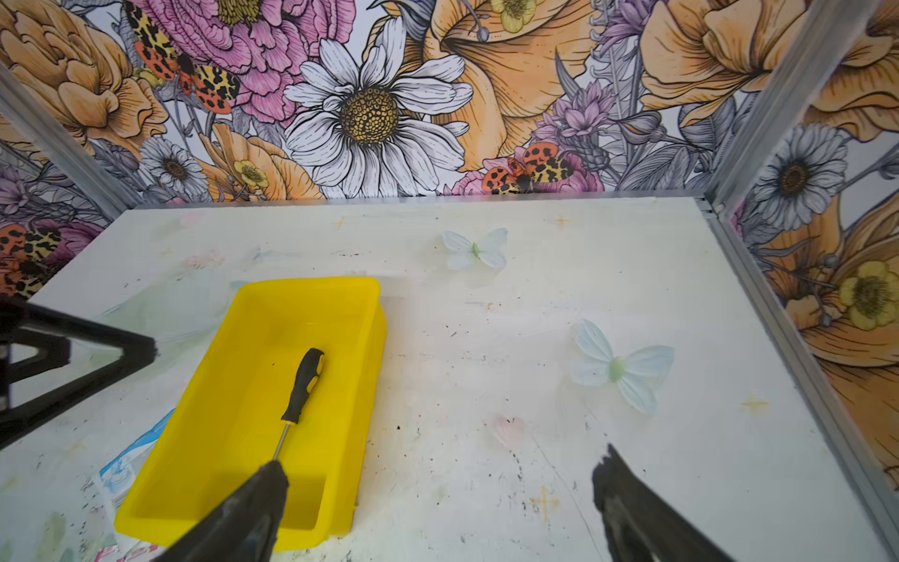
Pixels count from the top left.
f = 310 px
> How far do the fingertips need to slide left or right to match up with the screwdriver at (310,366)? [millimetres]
For the screwdriver at (310,366): 149 mm left.
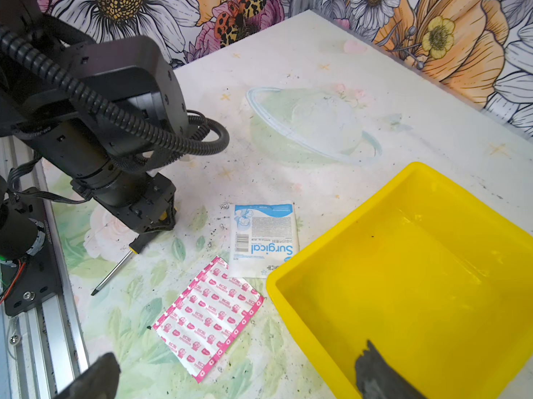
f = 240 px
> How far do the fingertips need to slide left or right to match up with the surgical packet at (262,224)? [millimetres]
For the surgical packet at (262,224): 38 mm right.
